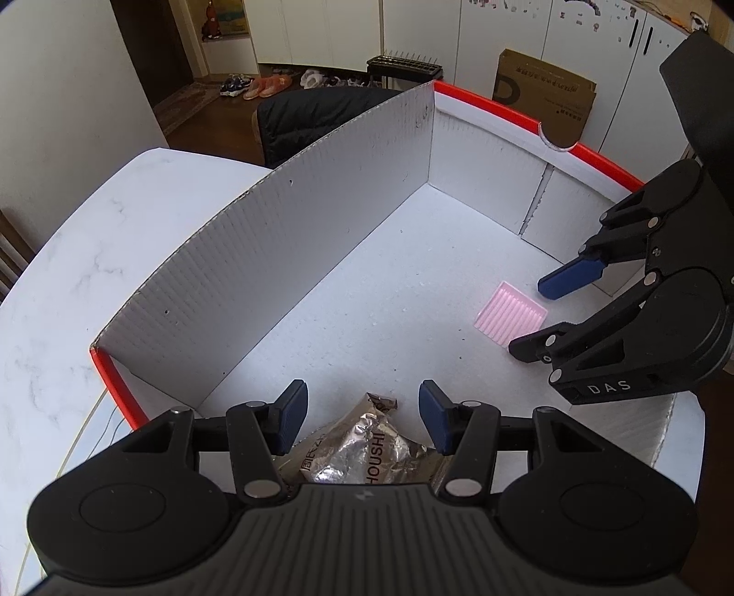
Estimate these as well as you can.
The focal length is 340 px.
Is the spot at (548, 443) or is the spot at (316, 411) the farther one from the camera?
When the spot at (548, 443) and the spot at (316, 411) are compared by camera distance, the farther is the spot at (316, 411).
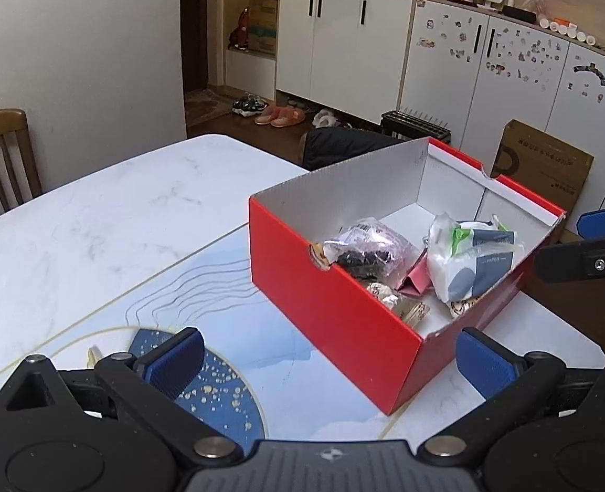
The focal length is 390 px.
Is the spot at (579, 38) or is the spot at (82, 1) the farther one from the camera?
When the spot at (579, 38) and the spot at (82, 1) are compared by camera distance, the farther is the spot at (579, 38).
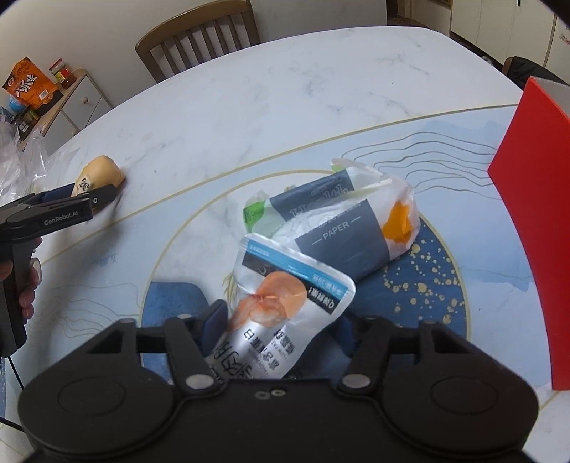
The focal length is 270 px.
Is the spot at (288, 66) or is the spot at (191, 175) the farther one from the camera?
When the spot at (288, 66) and the spot at (191, 175) are compared by camera distance, the farther is the spot at (288, 66).
